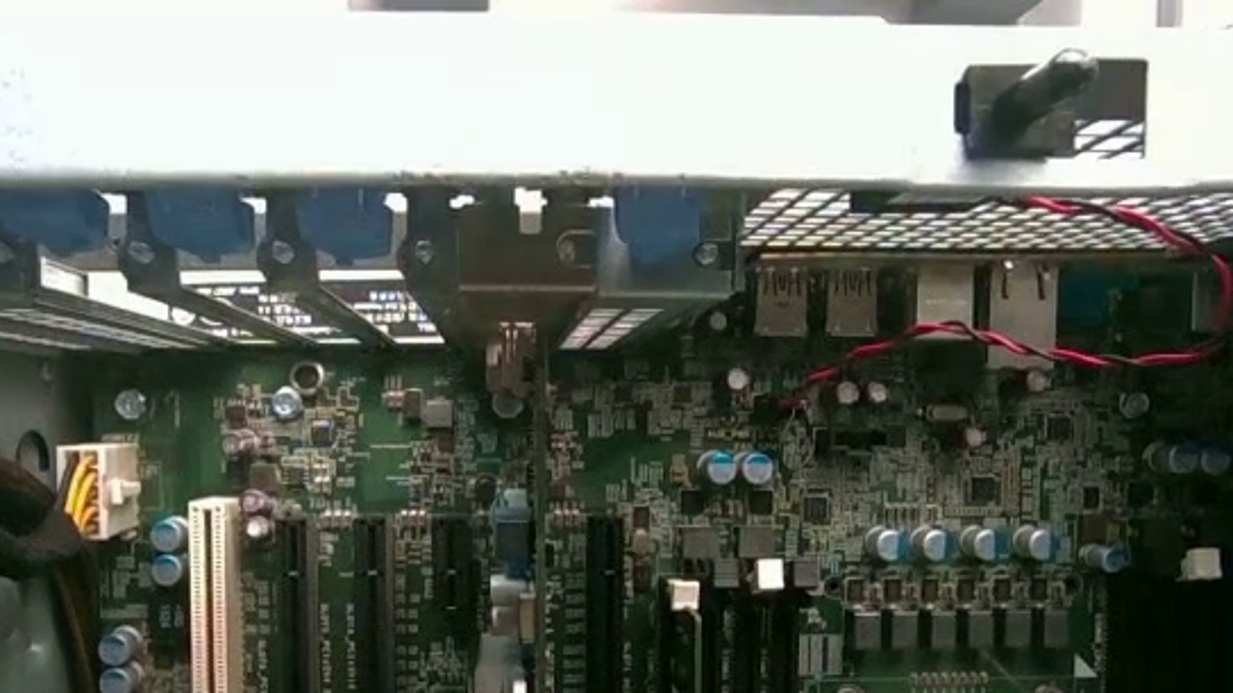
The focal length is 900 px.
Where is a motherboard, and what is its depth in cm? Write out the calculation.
Pixel: (802, 596)
Edge pixels: (102, 545), (1107, 602)
Apparent span = √((1107 - 102)² + (602 - 545)²) = 1007 px
Physical span ≈ 27.4 cm
Depth = focal length × physical span / apparent span = 900 × 27.4 / 1007 = 24.5 cm
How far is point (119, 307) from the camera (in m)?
0.159
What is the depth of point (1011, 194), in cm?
9.4
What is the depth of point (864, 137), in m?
0.089
